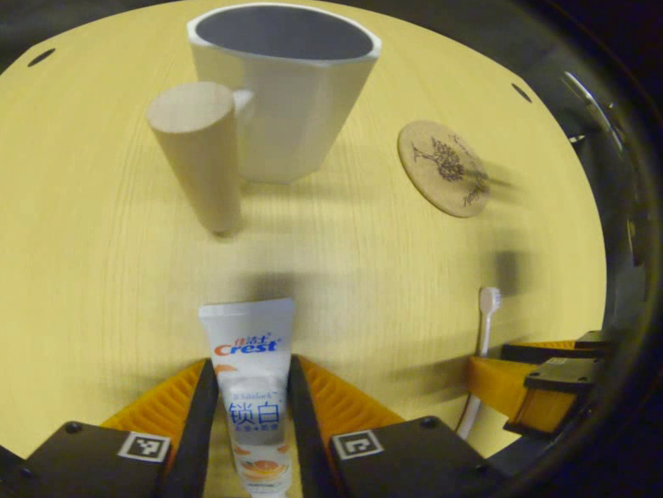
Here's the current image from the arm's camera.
- Is the cup at (294,94) nearer to the point the photo was taken from than the toothpaste at (251,392)?
= Yes.
- The spot at pixel (160,427) — depth? Give it in inches.
= 2.5
- Which has the larger distance to the camera, the spot at pixel (322,327) or the spot at pixel (392,221)?
= spot at pixel (392,221)
- How far apart are the toothpaste at (251,392) and the cup at (294,94) in real space, point to point? Give it in inches.
= 5.8
- Guess how far the spot at pixel (218,440) is from the lens. Give it in inches.
= 4.5
- From the viewpoint of this shot, is the spot at pixel (48,295) under 2 in away?
= No.
- Would you say the spot at pixel (80,429) or the spot at pixel (48,147) is farther from the camera?
= spot at pixel (48,147)
